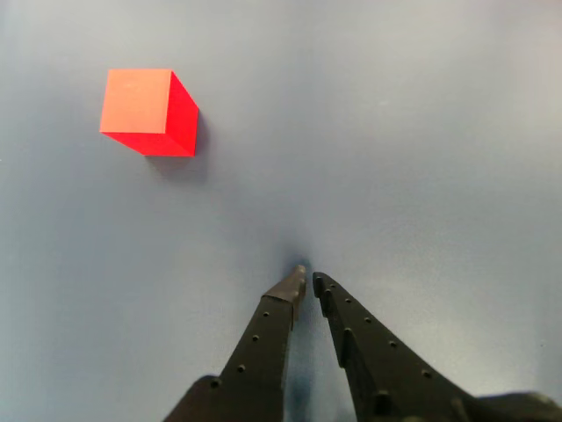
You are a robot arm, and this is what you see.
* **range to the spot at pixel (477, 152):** 0.135 meters.
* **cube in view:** True.
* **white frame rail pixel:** Not visible.
